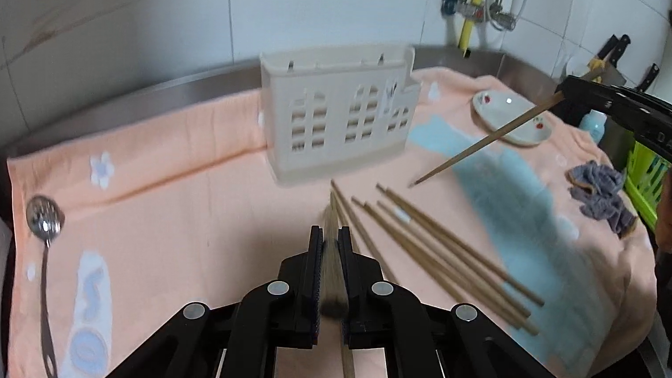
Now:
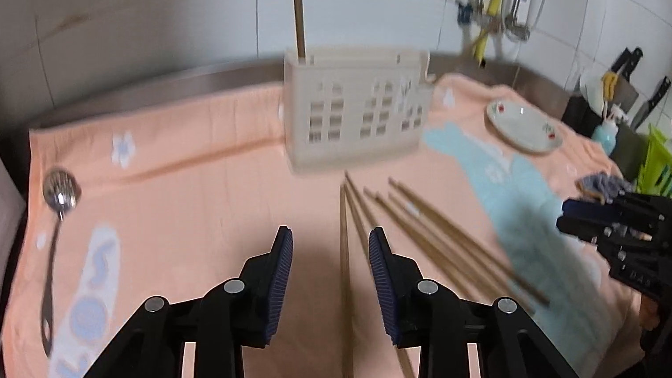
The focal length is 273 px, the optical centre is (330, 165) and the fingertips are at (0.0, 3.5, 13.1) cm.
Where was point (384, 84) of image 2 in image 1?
[368, 88]
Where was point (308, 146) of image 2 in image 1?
[291, 155]
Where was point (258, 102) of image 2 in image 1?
[237, 111]
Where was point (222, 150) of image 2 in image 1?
[202, 164]
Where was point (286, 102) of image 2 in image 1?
[266, 110]
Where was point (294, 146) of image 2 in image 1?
[277, 156]
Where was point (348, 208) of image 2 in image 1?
[337, 218]
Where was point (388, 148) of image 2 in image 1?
[374, 150]
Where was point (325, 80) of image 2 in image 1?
[306, 87]
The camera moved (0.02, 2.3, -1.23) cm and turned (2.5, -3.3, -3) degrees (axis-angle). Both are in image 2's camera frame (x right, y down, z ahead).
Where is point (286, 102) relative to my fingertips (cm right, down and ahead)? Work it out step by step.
In image 1: (266, 110)
Lens distortion: small
Without the rotation = (266, 110) rotated by (-2.5, 3.3, 3) degrees = (285, 120)
Shift in y = 120 - 102 = 18 px
Pixels from centre = 120 - 165 = -45 px
Depth = (focal length * move down - pixels from centre * move ahead) / shift = (273 * 2.3 - (-45) * (-1.23)) / 18 = (627.9 - 55.35) / 18 = 572.55 / 18 = 31.8 cm
Right of the camera ~ -5.2 cm
Down from the camera ~ -7.5 cm
Offset = (right, down, depth) - fingertips = (-5.2, -7.5, 31.8) - (0.0, 3.5, 13.1) = (-5.2, -11.0, 18.7) cm
Between the fingers? no
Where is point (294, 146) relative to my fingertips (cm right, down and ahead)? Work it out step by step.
In image 1: (277, 156)
Lens distortion: small
Without the rotation = (277, 156) rotated by (-2.5, 3.3, 3) degrees = (293, 166)
Shift in y = 166 - 146 = 20 px
Pixels from centre = 166 - 165 = 1 px
Depth = (focal length * move down - pixels from centre * move ahead) / shift = (273 * 2.3 - 1 * (-1.23)) / 20 = (627.9 - (-1.23)) / 20 = 629.13 / 20 = 31.5 cm
Right of the camera = (x - centre x) * depth / focal length = (294 - 330) * 31.5 / 273 = -4.2 cm
Down from the camera = (y - centre y) * depth / focal length = (146 - 165) * 31.5 / 273 = -2.2 cm
Offset = (right, down, depth) - fingertips = (-4.2, -2.2, 31.5) - (0.0, 3.5, 13.1) = (-4.2, -5.7, 18.4) cm
Between the fingers? no
